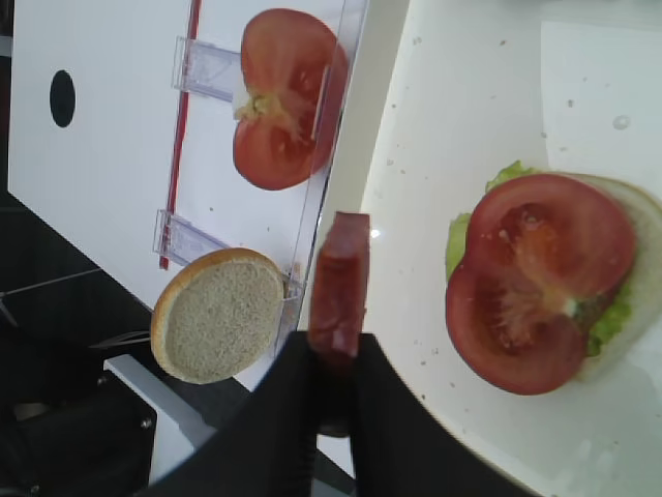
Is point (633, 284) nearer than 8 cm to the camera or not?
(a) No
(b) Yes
a
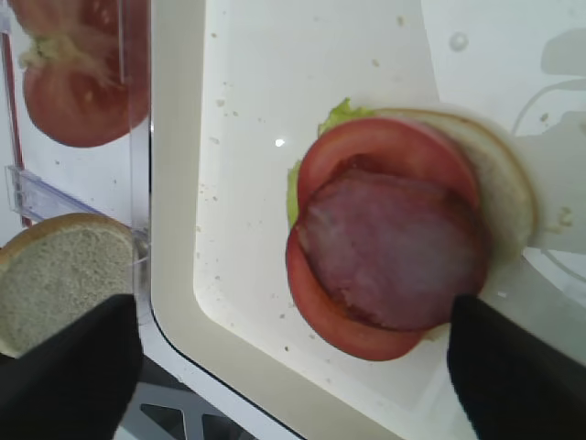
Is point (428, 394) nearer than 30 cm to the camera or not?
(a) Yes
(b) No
a
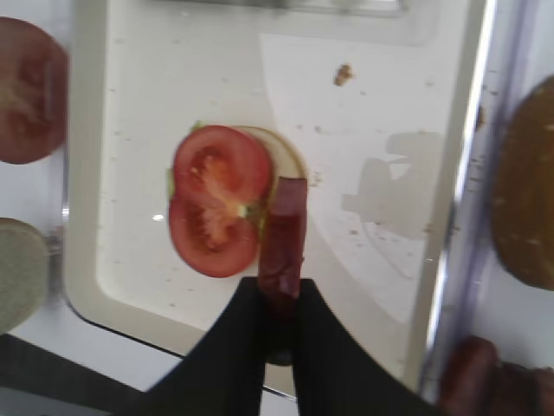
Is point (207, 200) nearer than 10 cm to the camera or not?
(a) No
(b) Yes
a
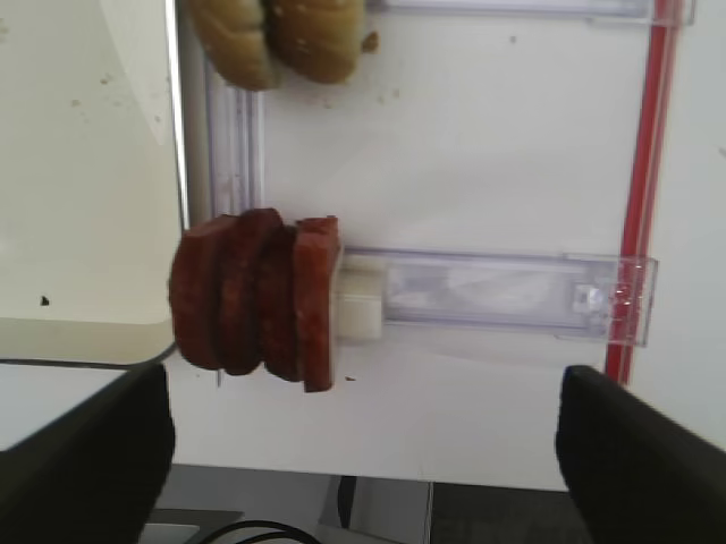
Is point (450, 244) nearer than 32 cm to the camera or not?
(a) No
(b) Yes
b
